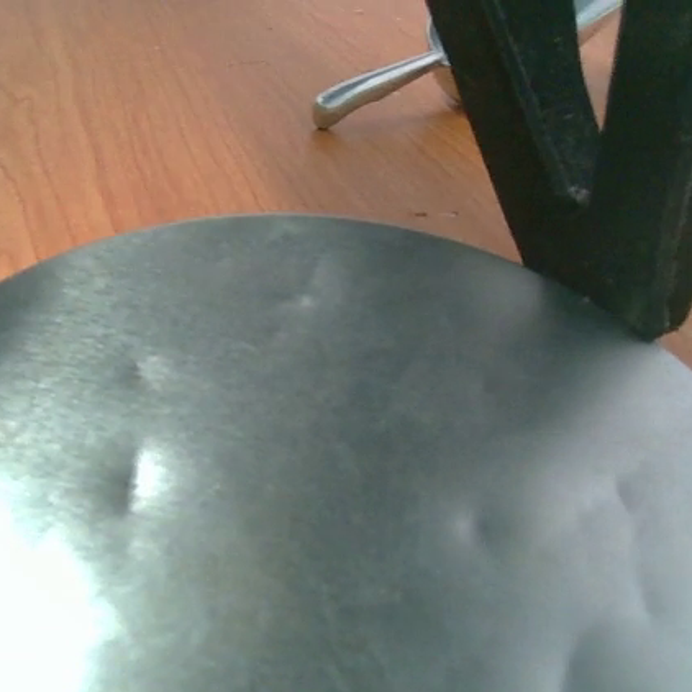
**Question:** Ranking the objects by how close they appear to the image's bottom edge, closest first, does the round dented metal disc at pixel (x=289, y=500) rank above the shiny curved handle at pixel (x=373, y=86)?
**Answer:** yes

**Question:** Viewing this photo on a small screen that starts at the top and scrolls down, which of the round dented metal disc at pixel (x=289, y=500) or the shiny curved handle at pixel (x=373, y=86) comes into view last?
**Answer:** the round dented metal disc

